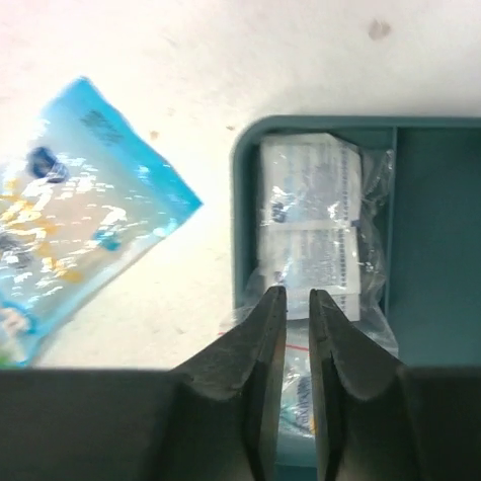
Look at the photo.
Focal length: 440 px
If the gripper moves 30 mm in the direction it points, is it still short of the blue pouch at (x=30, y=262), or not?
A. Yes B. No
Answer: A
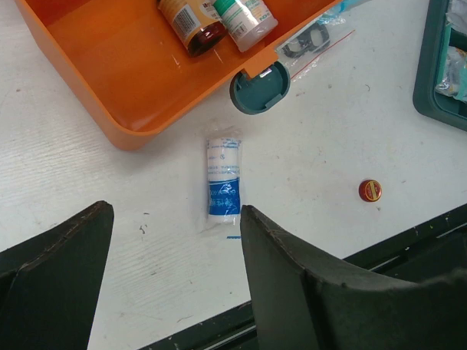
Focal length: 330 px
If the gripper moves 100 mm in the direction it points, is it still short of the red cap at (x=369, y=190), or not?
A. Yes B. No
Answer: A
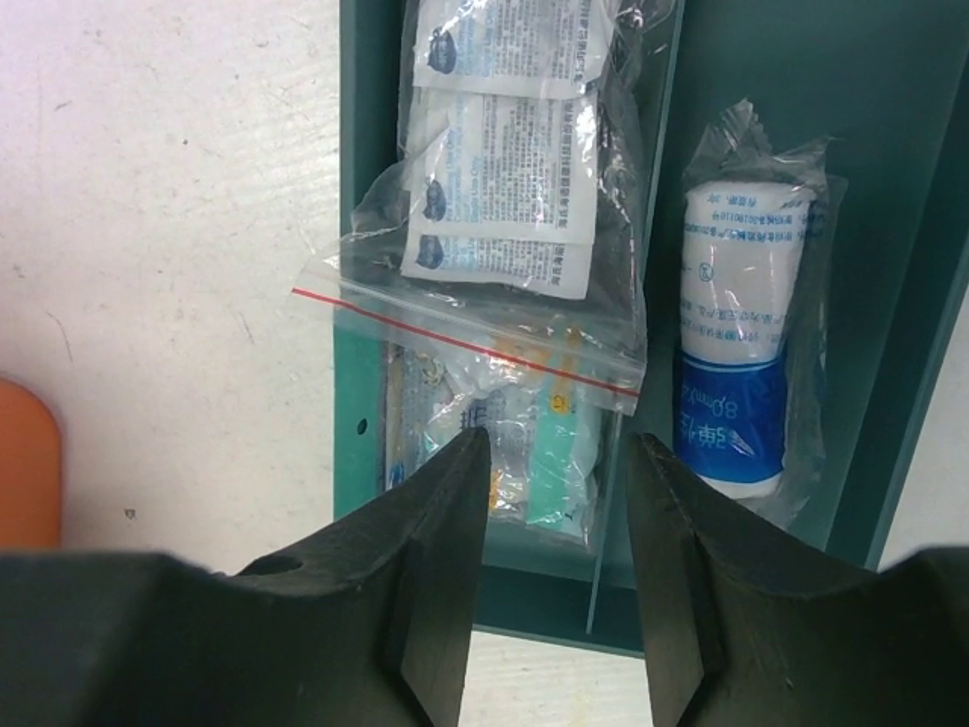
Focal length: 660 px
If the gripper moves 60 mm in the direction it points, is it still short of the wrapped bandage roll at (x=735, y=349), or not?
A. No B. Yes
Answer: A
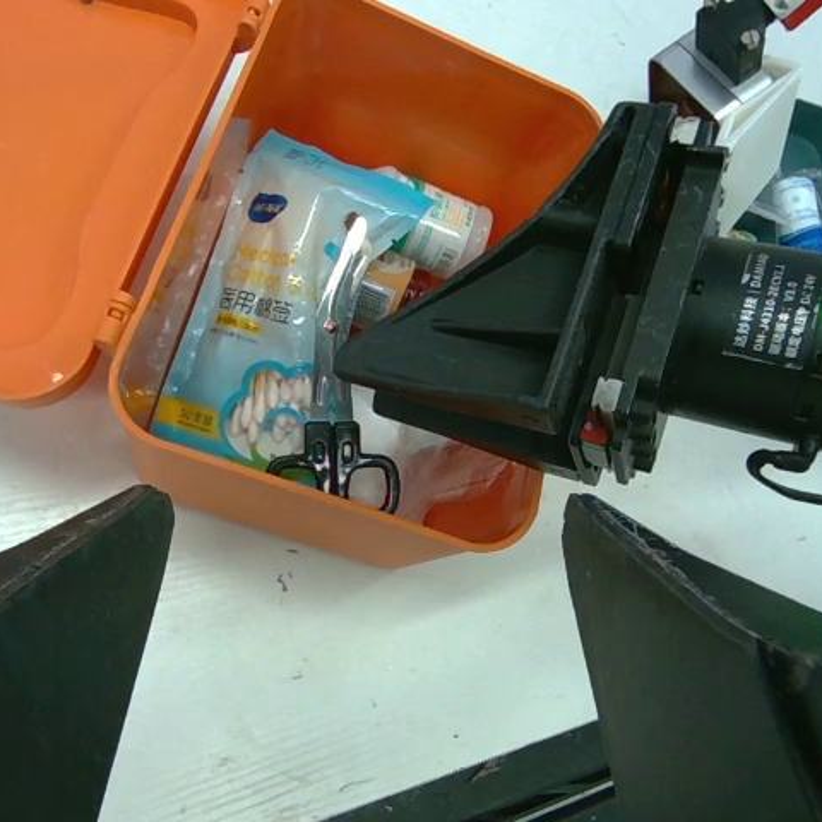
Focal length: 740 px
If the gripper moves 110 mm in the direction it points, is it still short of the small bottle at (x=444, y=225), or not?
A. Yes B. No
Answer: A
